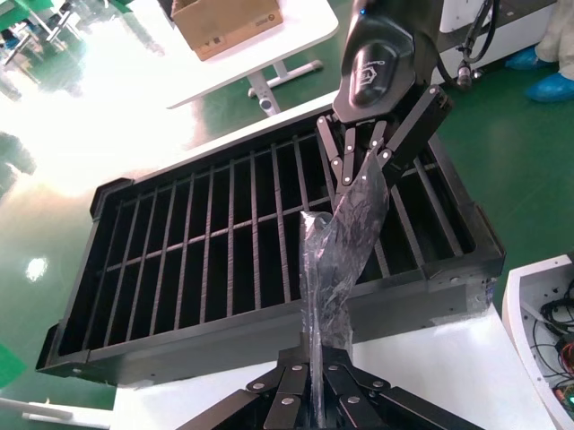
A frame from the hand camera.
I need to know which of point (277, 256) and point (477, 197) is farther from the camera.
Point (477, 197).
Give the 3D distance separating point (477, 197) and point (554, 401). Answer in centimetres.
78.9 cm.
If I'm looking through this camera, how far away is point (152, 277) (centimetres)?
54.7 cm.
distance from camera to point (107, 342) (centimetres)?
48.5 cm.
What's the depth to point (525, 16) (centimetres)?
141.9 cm.
